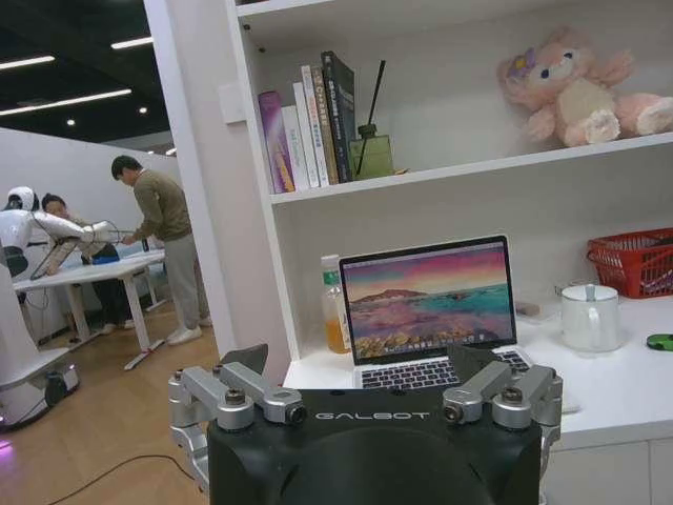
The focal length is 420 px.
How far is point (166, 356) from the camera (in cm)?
320.2
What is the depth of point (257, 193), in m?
1.05
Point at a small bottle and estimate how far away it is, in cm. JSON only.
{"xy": [332, 297], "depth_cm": 84.5}
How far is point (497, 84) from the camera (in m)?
0.98
